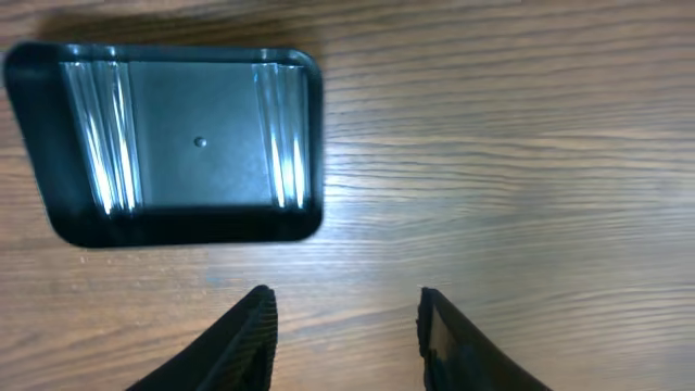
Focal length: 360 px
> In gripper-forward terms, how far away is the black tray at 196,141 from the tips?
approximately 18.0 centimeters
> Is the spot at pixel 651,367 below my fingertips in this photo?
yes
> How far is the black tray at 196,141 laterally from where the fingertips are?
11.6 centimeters to the left
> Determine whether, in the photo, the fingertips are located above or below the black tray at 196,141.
below
